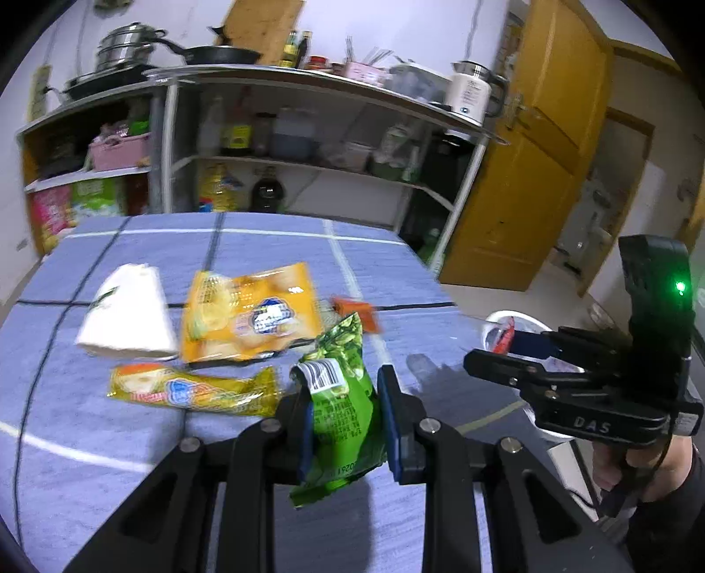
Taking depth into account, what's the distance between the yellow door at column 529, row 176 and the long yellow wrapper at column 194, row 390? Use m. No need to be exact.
I get 1.38m.
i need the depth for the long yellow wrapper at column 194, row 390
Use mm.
The depth is 149mm.
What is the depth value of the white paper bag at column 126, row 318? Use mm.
Close to 161mm.
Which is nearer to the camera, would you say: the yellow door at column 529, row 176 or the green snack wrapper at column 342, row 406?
Pretty sure it's the green snack wrapper.
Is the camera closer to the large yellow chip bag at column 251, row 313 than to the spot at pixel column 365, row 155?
yes
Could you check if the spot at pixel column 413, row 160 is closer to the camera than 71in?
yes
